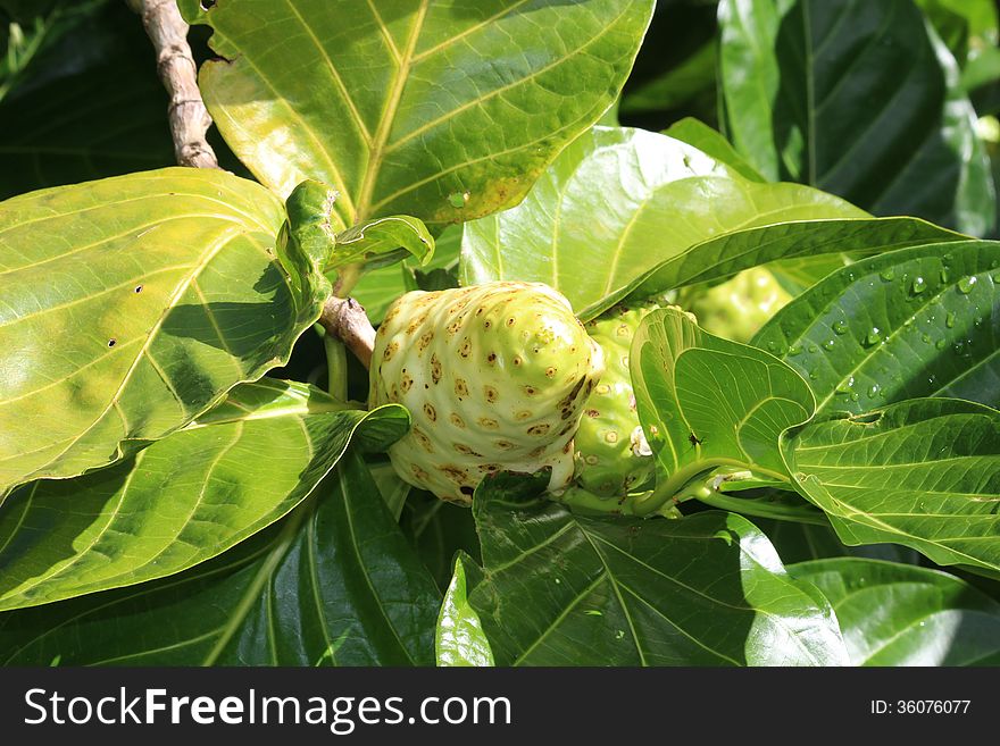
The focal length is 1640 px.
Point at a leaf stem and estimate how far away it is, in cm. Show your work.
Pixel: (690, 476)
Edge pixels: (635, 503), (785, 475)
Size in the image = sqrt((785 - 635)^2 + (503 - 475)^2) = 153 px
Real size: about 4.7 cm
Distance = focal length * real size / size in the image = 1640 * 4.7 / 153 = 50.4 cm
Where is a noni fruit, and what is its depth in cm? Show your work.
Pixel: (483, 384)
Edge pixels: (372, 404), (599, 348)
Size in the image = sqrt((599 - 372)^2 + (404 - 348)^2) = 234 px
Real size: about 6.7 cm
Distance = focal length * real size / size in the image = 1640 * 6.7 / 234 = 47.0 cm
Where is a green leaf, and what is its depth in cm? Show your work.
Pixel: (624, 216)
Edge pixels: (464, 246), (863, 212)
Size in the image = sqrt((863 - 464)^2 + (246 - 212)^2) = 400 px
Real size: about 13.9 cm
Distance = focal length * real size / size in the image = 1640 * 13.9 / 400 = 57.0 cm
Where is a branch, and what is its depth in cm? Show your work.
Pixel: (349, 326)
Edge pixels: (328, 298), (371, 365)
Size in the image = sqrt((371 - 328)^2 + (365 - 298)^2) = 80 px
Real size: about 2.5 cm
Distance = focal length * real size / size in the image = 1640 * 2.5 / 80 = 51.2 cm
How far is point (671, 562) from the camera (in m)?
0.503
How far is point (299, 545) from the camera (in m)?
0.529
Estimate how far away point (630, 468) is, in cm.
50.2
